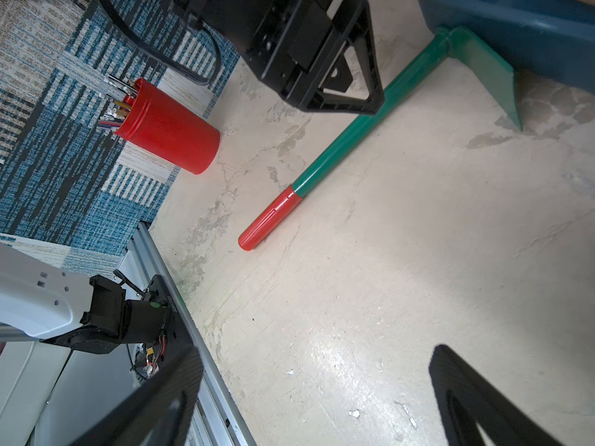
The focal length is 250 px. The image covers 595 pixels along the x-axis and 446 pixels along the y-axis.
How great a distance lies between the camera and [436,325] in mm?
208

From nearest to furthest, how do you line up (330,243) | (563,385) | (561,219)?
(563,385) → (561,219) → (330,243)

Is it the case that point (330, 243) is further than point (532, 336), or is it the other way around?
point (330, 243)

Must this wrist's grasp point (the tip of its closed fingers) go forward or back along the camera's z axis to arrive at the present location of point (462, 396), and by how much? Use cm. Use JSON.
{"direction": "back", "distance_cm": 1.7}

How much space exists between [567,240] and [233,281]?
376 millimetres

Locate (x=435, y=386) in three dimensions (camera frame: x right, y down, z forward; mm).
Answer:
(55, 61, 97)

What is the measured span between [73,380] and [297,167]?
738 millimetres

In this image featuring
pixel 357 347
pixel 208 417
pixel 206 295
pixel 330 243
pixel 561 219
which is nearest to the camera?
pixel 561 219

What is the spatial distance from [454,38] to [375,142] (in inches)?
4.76

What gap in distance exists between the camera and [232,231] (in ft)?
1.408

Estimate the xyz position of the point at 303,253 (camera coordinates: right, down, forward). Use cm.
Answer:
(0.9, 3.6, 32.2)

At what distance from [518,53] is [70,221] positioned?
827 mm

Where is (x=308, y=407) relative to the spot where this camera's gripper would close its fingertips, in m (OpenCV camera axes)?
(0.005, 0.128, 0.163)

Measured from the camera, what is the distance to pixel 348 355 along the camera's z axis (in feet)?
0.816

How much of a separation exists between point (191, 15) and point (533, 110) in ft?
0.904

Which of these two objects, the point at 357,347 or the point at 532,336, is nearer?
the point at 532,336

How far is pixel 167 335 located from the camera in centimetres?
43.9

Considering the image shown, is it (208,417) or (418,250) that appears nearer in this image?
(418,250)

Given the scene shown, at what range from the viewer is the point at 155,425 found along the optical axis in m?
0.076

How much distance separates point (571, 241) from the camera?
16.9cm

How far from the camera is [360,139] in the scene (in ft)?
1.013

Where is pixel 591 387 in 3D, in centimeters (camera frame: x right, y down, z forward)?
(18.6, 9.8, 14.6)

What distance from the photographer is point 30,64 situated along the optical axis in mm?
483

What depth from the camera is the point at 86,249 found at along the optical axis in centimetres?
65.1

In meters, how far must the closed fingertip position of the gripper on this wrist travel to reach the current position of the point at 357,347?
0.172

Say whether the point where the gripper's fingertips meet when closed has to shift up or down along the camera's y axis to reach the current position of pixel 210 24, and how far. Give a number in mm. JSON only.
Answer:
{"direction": "up", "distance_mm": 154}

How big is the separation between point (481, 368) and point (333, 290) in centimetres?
14.3
